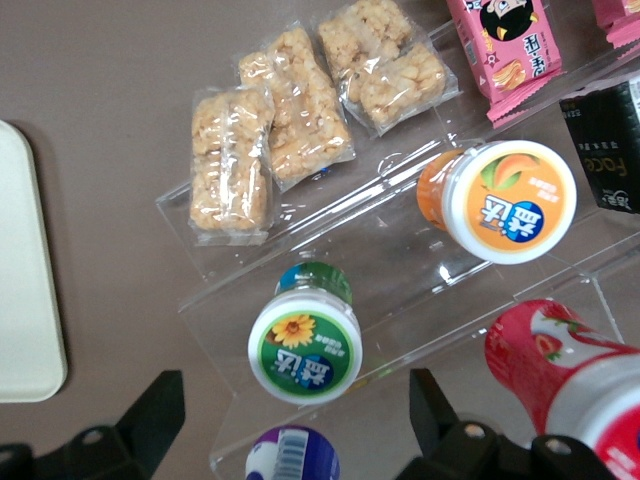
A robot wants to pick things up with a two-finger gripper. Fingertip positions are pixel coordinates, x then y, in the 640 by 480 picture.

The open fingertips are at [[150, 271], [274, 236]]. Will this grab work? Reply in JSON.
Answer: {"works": false, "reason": "misses"}

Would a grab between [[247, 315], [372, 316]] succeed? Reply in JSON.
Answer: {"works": true}

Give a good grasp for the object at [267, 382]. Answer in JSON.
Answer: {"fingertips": [[241, 316], [377, 341]]}

